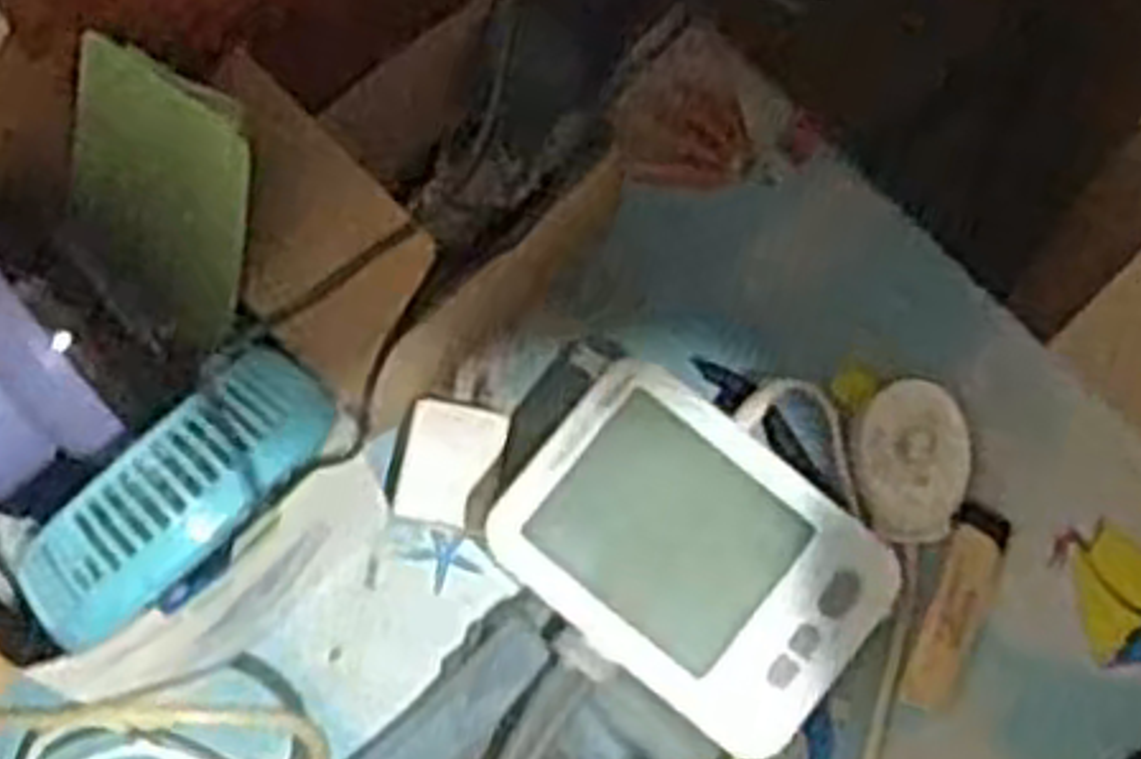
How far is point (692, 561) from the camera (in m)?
0.589
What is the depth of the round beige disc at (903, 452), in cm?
63.5
